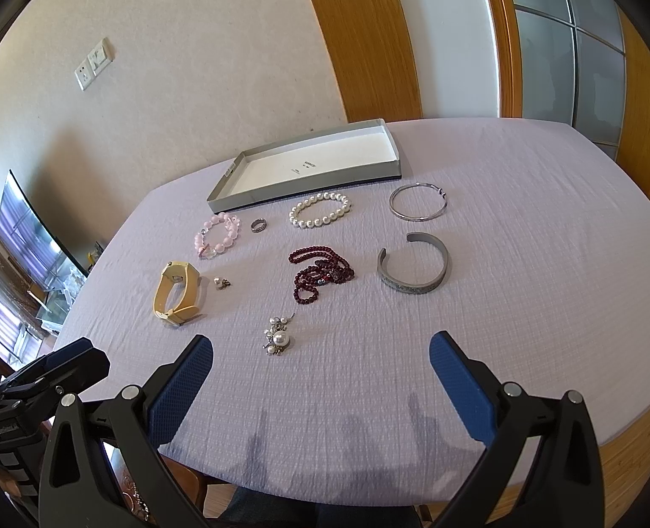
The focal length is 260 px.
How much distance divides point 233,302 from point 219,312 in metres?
0.020

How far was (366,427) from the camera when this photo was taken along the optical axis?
0.153 meters

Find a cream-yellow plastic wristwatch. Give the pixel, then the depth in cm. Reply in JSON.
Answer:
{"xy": [175, 293], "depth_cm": 29.7}

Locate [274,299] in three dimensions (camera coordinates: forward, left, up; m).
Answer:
(0.251, 0.049, -0.035)

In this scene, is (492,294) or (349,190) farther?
(349,190)

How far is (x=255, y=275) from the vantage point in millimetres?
280

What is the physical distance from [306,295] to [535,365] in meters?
0.211

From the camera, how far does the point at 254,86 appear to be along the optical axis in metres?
0.456

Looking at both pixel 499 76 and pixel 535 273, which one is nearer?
pixel 535 273

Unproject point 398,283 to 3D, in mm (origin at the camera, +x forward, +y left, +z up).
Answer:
(220, -63, -16)

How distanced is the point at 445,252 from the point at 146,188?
84.3 cm

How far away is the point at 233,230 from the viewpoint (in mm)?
338

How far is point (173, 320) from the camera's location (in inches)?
9.79

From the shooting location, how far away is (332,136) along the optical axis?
0.467 m

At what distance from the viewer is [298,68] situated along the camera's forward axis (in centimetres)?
42.5

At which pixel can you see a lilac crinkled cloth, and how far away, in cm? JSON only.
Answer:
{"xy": [513, 240], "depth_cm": 21.8}

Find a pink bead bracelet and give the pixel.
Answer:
(217, 236)

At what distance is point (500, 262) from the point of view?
0.680 ft

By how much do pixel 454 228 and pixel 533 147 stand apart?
0.298 meters

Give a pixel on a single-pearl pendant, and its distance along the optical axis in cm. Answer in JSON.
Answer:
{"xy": [221, 283], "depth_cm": 28.0}

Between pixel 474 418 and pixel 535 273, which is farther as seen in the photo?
pixel 535 273

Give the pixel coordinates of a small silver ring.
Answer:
[258, 226]

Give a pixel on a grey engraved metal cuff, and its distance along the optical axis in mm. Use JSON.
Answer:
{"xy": [413, 267], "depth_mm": 233}
